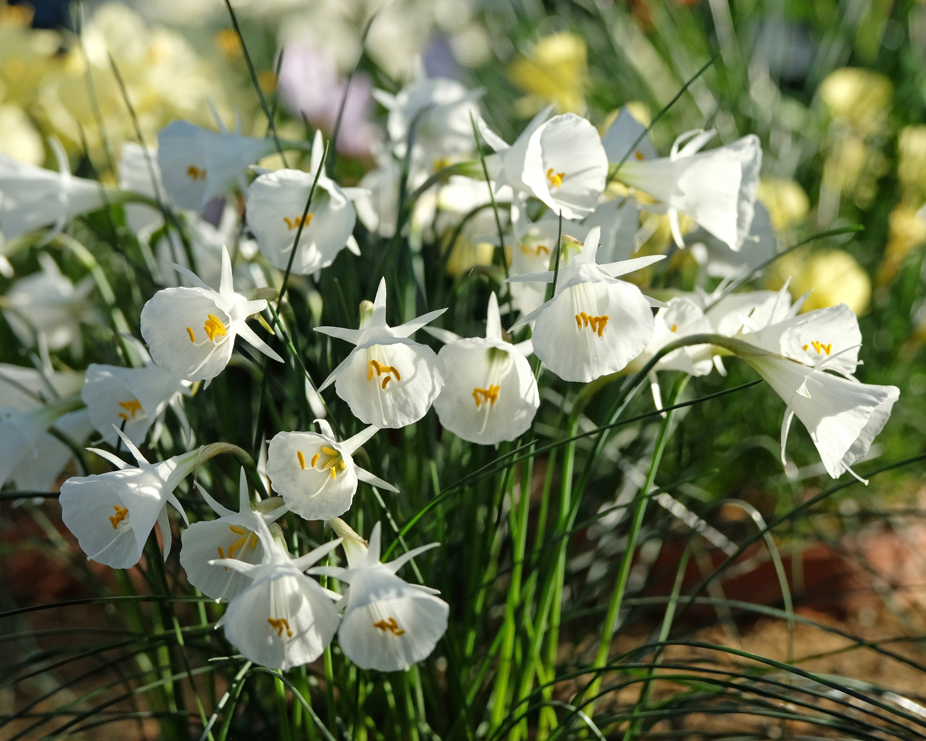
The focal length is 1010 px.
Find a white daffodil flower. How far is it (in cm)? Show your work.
Pixel: (592, 316)
Opposite edges: (556, 373), (625, 260)
Size in the image = √((625 − 556)² + (373 − 260)²) = 132 px
Actual size ≈ 3.6 cm
Distance from the camera = focal length × actual size ÷ size in the image = 1010 × 3.6 ÷ 132 = 27.5 cm
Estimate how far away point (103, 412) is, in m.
0.32
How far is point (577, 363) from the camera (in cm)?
27.6
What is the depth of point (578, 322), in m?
0.28
